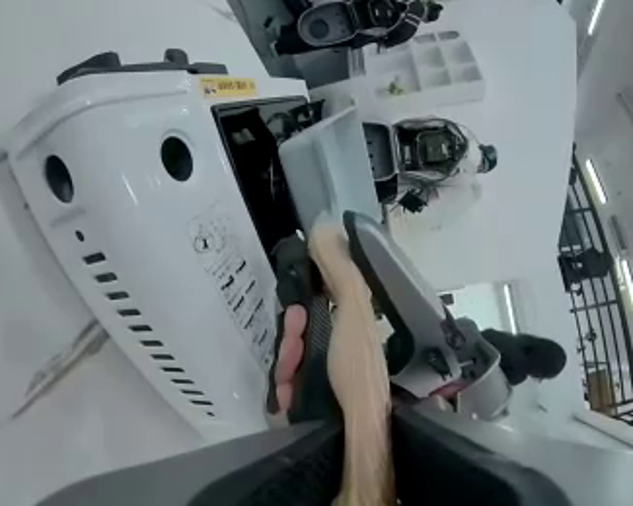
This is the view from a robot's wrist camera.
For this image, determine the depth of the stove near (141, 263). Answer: 13 cm
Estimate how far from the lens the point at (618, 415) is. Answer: 221 cm
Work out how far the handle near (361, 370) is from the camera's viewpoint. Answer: 10 cm
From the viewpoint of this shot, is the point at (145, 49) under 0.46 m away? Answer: yes
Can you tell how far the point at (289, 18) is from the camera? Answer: 275 cm
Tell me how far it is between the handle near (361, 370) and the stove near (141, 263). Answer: 11 cm
